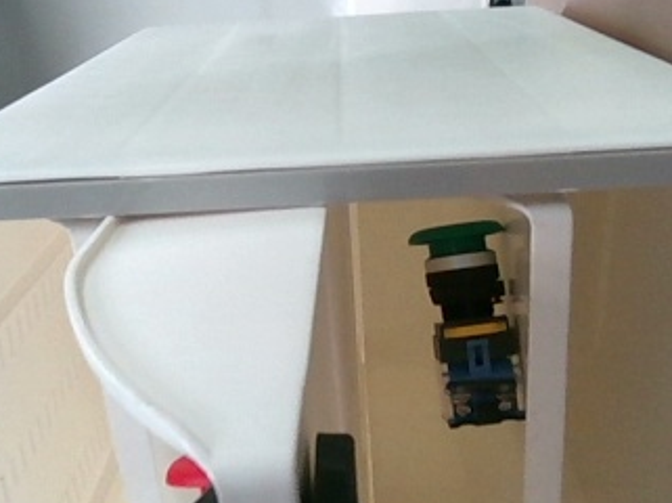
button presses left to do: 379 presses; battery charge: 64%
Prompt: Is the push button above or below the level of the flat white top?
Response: Below the flat top

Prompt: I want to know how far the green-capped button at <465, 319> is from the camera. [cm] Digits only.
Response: 31.5

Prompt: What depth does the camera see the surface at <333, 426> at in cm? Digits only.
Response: 19.6

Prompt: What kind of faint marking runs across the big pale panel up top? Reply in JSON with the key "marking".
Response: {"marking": "faint straight lines"}

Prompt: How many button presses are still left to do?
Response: There are 379 presses left to do.

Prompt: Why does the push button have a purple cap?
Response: The push button's cap is actually green, not purple.

